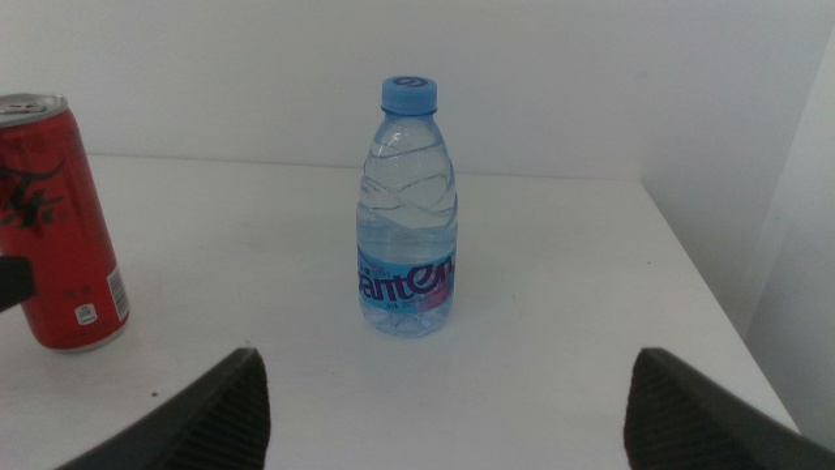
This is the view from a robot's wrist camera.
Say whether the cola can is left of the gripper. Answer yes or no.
Yes
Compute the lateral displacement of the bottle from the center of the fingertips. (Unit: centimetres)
1.3 centimetres to the left
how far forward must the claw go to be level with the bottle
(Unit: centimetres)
Roughly 22.7 centimetres
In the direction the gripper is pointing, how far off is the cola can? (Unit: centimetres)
Roughly 20.7 centimetres
